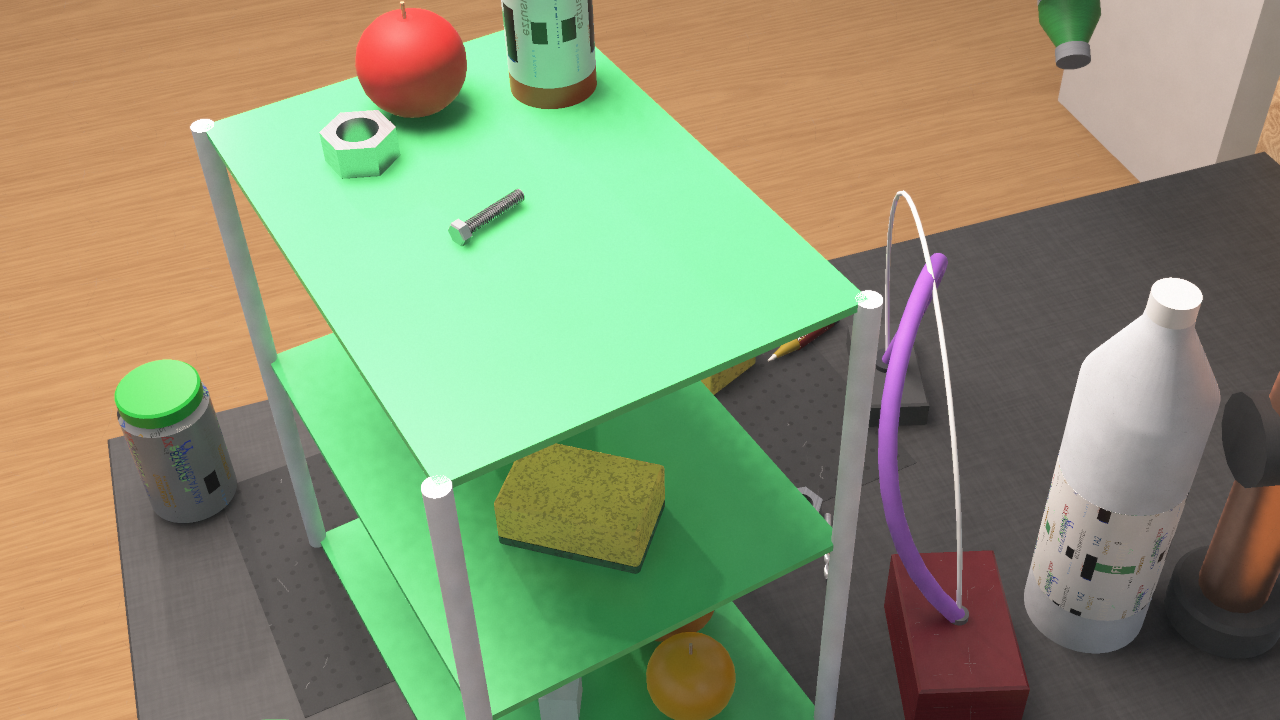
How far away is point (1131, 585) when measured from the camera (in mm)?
1013

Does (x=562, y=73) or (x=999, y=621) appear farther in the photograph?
(x=999, y=621)

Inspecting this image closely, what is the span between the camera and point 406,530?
90.7cm

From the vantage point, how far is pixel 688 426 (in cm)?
96.6

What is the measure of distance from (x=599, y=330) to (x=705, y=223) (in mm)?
104

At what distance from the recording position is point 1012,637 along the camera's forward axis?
1001 millimetres

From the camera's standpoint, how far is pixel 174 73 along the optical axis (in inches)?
121.82

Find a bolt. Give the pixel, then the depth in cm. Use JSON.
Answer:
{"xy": [483, 217], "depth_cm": 80.2}

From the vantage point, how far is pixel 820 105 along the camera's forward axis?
2.942 m

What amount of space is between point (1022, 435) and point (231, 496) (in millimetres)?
660

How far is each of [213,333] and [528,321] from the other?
6.112ft

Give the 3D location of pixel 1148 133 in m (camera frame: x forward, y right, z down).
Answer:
(2.660, 0.930, -0.414)

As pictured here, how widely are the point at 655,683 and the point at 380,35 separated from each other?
1.537 ft

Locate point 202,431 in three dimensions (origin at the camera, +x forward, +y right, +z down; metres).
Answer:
(1.127, -0.339, 0.055)

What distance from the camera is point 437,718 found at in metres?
1.035

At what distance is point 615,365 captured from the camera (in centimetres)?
72.6

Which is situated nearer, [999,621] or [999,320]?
[999,621]

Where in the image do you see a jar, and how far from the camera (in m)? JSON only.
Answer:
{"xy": [175, 440], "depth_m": 1.111}
